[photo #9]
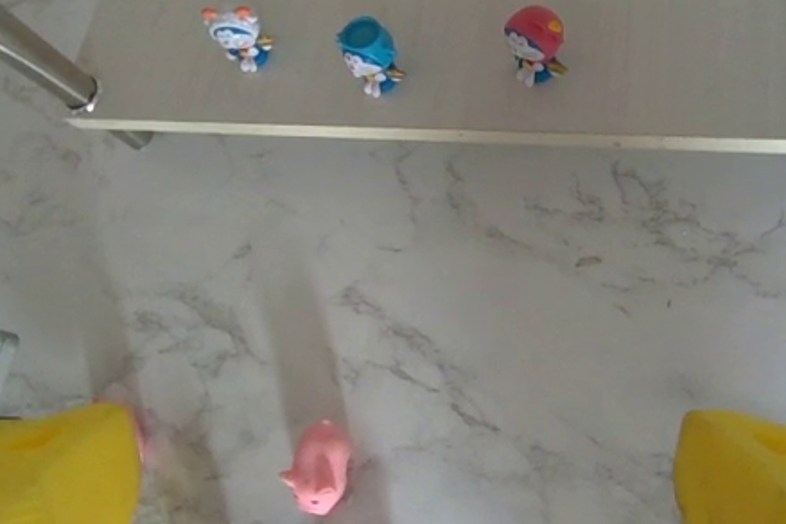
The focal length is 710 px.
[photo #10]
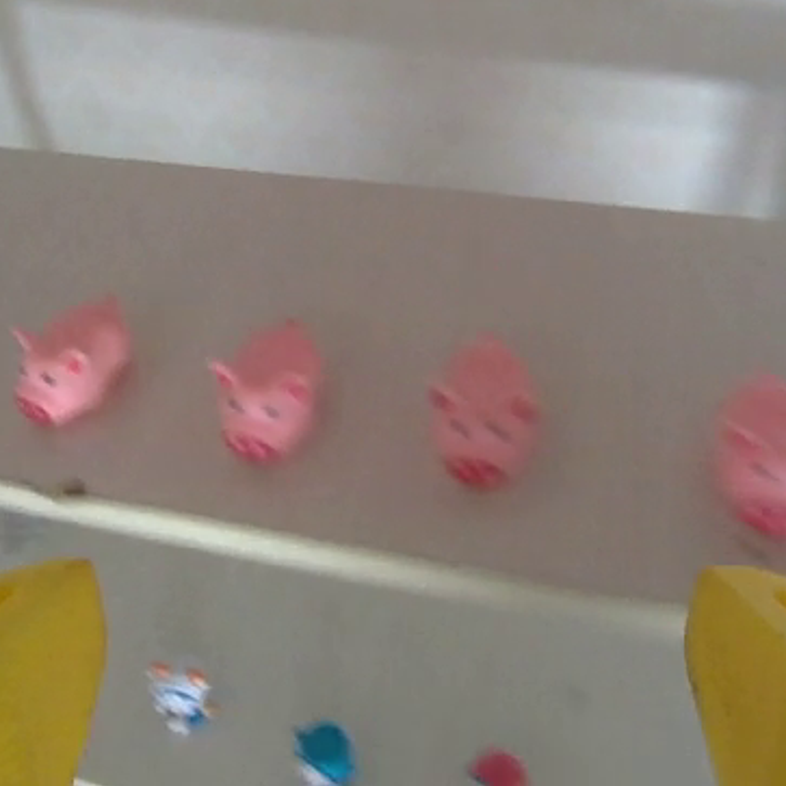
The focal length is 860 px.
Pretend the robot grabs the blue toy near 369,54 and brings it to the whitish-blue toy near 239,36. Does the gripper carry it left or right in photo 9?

left

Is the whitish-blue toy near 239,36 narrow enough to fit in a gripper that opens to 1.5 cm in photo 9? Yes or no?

no

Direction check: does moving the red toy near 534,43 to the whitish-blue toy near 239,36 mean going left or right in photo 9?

left

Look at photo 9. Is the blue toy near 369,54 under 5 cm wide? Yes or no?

yes

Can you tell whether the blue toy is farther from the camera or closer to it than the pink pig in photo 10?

farther

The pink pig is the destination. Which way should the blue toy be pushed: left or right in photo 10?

right

